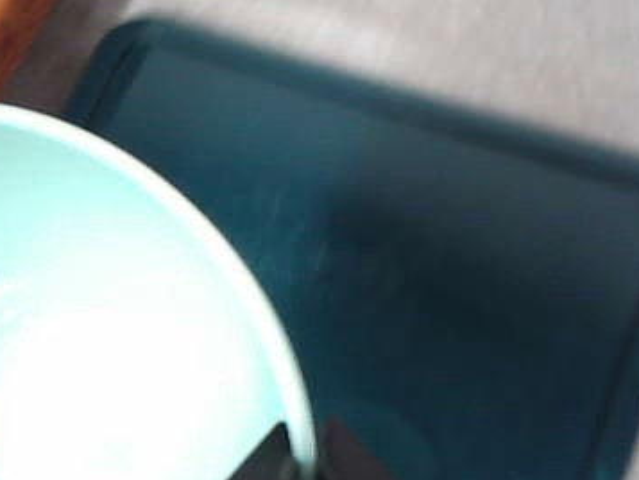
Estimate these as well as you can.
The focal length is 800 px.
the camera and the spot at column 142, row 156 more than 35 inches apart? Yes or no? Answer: no
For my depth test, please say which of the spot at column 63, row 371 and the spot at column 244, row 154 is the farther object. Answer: the spot at column 244, row 154
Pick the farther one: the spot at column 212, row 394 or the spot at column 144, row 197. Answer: the spot at column 212, row 394
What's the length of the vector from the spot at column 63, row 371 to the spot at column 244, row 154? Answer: about 7.4 inches
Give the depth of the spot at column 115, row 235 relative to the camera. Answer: about 6.2 inches
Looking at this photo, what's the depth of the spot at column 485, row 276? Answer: about 12.4 inches
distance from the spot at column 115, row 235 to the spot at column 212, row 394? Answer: about 1.5 inches
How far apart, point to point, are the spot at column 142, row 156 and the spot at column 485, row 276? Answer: about 6.2 inches
